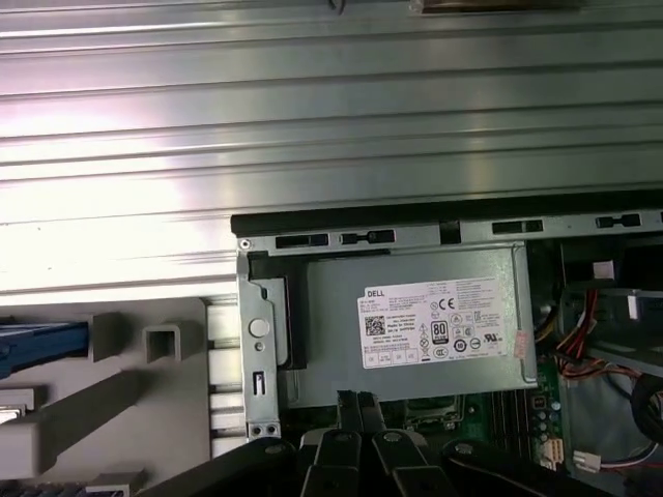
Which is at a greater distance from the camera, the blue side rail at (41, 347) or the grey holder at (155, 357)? the grey holder
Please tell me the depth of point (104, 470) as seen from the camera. 35 centimeters
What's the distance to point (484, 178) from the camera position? 39 centimeters
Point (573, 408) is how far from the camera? 37 centimeters
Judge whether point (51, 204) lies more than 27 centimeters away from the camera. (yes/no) yes
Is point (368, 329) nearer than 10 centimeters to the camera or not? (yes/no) no
